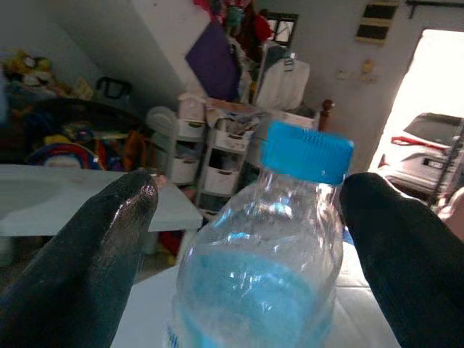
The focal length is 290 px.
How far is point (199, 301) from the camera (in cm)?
10.0
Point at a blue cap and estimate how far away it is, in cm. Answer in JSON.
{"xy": [303, 154], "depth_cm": 9.1}
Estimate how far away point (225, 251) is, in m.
0.100
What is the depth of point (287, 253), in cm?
9.8
